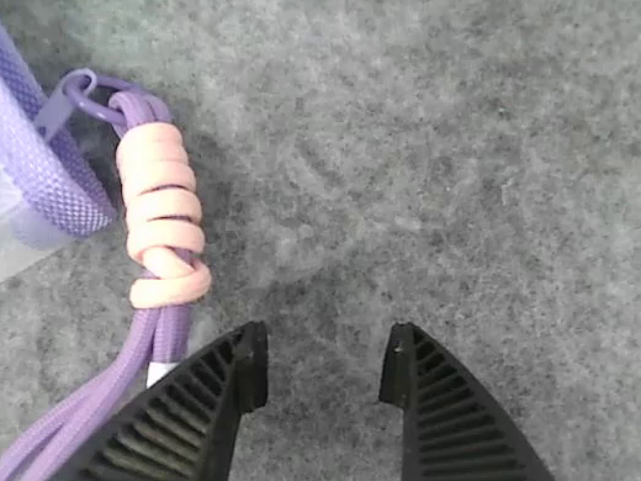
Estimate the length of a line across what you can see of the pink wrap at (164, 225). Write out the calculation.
Physical size ≈ 4.0 cm
Edge pixels: (154, 123), (172, 304)
Apparent size = √((172 − 154)² + (304 − 123)²) = 182 px
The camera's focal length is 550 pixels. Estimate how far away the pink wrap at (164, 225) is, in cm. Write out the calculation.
Distance from the camera = focal length × physical size / apparent size = 550 × 4.0 / 182 = 12.1 cm
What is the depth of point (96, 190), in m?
0.131
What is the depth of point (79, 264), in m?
0.136
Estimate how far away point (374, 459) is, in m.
0.133
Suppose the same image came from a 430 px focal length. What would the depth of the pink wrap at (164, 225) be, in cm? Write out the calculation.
Distance from the camera = focal length × physical size / apparent size = 430 × 4.0 / 182 = 9.5 cm
